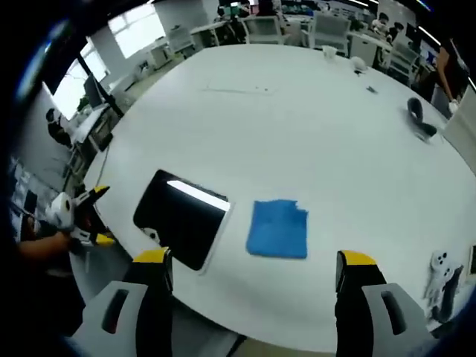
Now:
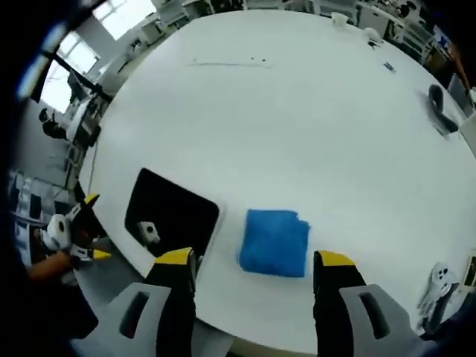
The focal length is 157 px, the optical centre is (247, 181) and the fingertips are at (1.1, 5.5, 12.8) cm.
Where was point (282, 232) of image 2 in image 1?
[284, 219]
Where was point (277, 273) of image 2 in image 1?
[281, 255]
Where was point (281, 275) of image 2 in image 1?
[284, 257]
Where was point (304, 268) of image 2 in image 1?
[306, 251]
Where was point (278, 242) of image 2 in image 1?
[281, 227]
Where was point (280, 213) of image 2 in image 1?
[282, 203]
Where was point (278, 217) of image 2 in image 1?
[280, 206]
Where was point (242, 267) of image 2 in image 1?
[249, 251]
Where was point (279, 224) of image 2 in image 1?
[281, 212]
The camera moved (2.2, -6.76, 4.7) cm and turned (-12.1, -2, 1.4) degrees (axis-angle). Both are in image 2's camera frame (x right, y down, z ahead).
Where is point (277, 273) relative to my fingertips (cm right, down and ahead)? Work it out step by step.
Match in image 1: (281, 255)
Lens distortion: too large to triangulate
Depth ≈ 20.0 cm
Right of the camera ≈ 4.5 cm
Down from the camera ≈ 13.6 cm
Offset = (right, down, depth) - fingertips = (4.5, 13.6, 20.0) - (1.1, 5.5, 12.8) = (3.4, 8.1, 7.2) cm
Between the fingers? no
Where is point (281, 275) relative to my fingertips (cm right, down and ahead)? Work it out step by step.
Match in image 1: (284, 257)
Lens distortion: too large to triangulate
Depth ≈ 19.9 cm
Right of the camera ≈ 5.1 cm
Down from the camera ≈ 14.0 cm
Offset = (right, down, depth) - fingertips = (5.1, 14.0, 19.9) - (1.1, 5.5, 12.8) = (4.0, 8.5, 7.1) cm
Between the fingers? no
